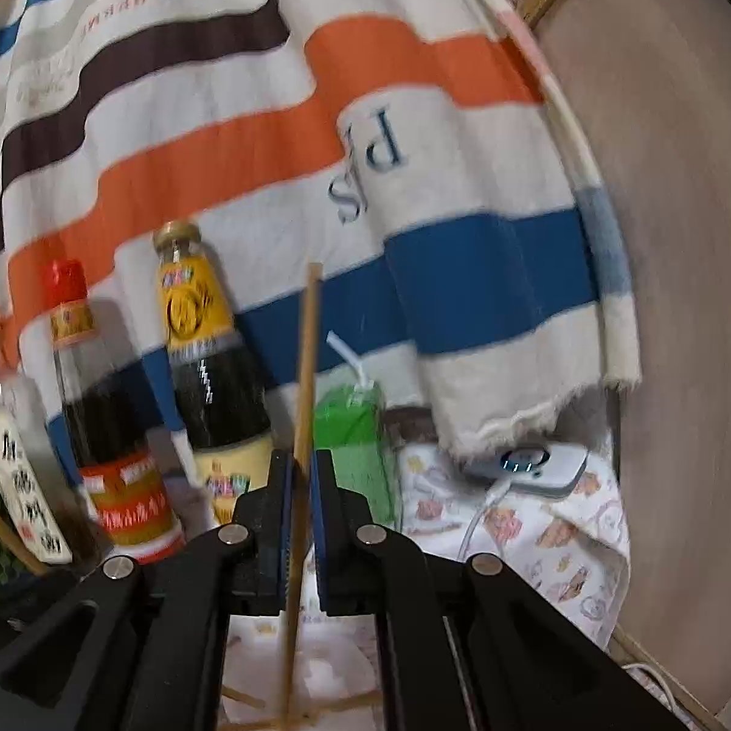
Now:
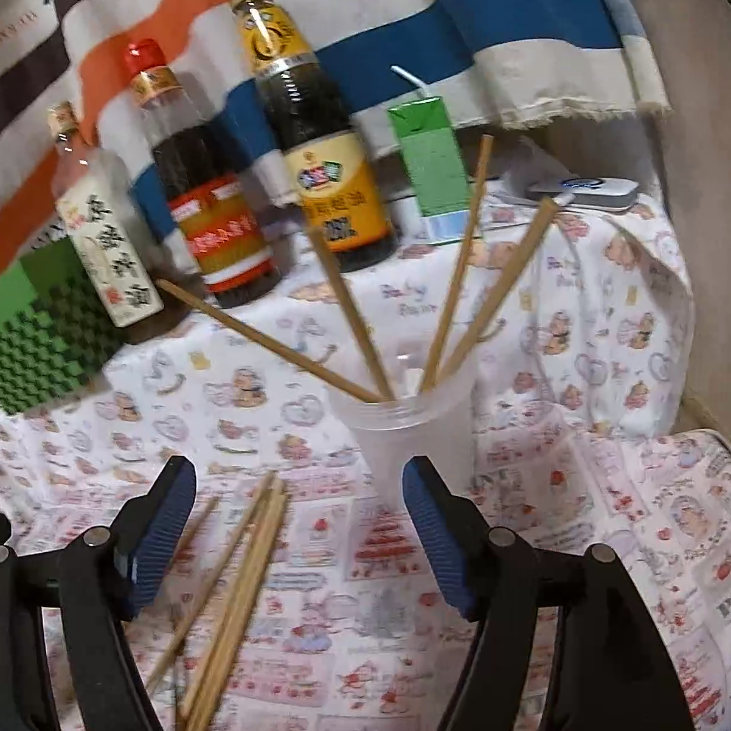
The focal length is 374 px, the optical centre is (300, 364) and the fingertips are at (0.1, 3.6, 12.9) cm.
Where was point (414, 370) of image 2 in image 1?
[318, 661]
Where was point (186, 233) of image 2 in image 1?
[93, 500]
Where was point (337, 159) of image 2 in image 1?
[245, 470]
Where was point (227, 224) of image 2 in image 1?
[134, 505]
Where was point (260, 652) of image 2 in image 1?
out of view
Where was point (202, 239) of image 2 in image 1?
[108, 515]
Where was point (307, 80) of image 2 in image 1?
[221, 371]
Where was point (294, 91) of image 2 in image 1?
[205, 383]
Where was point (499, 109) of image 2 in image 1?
[438, 426]
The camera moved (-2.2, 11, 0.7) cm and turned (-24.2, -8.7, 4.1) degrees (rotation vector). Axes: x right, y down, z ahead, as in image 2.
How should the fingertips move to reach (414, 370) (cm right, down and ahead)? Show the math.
In image 1: (318, 661)
Lens distortion: too large to triangulate
Depth ≈ 27.2 cm
Right of the camera ≈ 8.6 cm
Down from the camera ≈ 0.5 cm
Offset = (right, down, depth) - fingertips = (8.6, 0.5, 27.2) - (0.1, 3.6, 12.9) = (8.5, -3.1, 14.3) cm
Would the fingertips close on that exact spot? no
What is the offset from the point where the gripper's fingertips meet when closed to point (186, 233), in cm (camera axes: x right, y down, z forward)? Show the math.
In image 1: (93, 500)
Lens distortion: too large to triangulate
Depth ≈ 28.0 cm
Right of the camera ≈ -9.2 cm
Down from the camera ≈ -10.6 cm
Offset = (right, down, depth) - fingertips = (-9.2, -10.6, 28.0) - (0.1, 3.6, 12.9) = (-9.3, -14.2, 15.1) cm
Would the fingertips close on that exact spot? no
